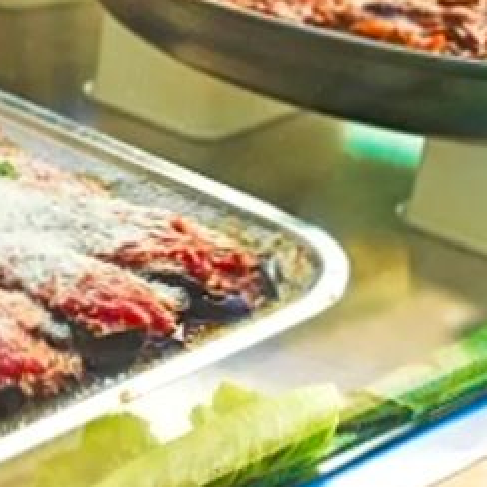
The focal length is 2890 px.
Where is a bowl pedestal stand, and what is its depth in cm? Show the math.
Pixel: (173, 91)
Edges: (99, 63), (293, 113)
Span in the image = sqrt((293 - 99)**2 + (113 - 63)**2) = 200 px
True span ~ 9.7 cm
Depth = focal length * true span / span in the image = 2890 * 9.7 / 200 = 140.2 cm
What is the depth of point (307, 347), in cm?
120.5
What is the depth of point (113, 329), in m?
1.16
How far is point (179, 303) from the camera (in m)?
1.18
